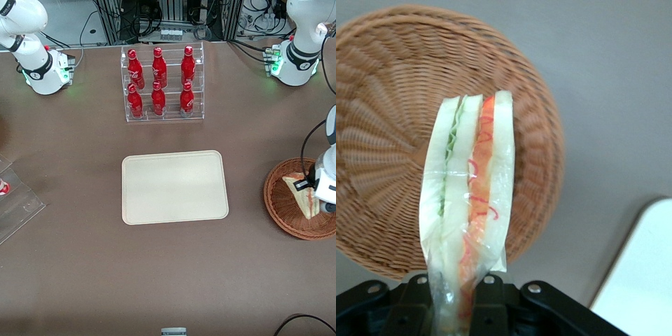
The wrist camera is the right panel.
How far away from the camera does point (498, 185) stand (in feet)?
0.469

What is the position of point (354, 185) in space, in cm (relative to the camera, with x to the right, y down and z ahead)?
(-18.6, 2.2, 32.4)

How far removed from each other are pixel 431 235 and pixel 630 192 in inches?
11.16

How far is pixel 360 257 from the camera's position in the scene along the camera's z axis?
302 mm

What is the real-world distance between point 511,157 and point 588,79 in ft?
0.667

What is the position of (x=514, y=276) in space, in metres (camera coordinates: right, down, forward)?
(0.015, 0.149, 0.371)

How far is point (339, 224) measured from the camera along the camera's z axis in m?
0.304

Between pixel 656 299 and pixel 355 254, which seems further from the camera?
pixel 656 299

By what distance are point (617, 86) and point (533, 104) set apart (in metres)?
0.112

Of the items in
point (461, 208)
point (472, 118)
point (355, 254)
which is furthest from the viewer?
point (355, 254)

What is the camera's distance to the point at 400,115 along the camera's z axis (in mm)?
307

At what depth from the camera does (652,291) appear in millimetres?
375

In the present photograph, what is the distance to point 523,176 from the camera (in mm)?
316

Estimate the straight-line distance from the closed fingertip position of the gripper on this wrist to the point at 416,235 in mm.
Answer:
199

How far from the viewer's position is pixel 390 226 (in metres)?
0.337

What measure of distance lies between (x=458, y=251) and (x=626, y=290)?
1.092ft

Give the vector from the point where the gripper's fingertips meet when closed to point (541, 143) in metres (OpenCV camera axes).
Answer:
(0.062, -0.080, 0.117)

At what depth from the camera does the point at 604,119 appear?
12.61 inches

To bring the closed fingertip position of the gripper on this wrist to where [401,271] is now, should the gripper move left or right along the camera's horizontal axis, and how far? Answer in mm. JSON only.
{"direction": "left", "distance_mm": 97}

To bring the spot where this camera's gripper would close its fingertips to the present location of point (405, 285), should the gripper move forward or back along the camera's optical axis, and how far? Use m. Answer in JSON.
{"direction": "back", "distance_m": 0.048}

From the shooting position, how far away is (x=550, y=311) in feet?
0.315

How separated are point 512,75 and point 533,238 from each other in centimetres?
16.8

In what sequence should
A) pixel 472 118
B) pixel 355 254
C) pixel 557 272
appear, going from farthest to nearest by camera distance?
pixel 557 272 > pixel 355 254 > pixel 472 118

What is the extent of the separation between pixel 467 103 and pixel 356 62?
7.00 inches

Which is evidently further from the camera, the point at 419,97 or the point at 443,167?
the point at 419,97

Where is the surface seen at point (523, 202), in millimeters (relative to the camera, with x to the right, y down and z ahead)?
(22, 38, 309)
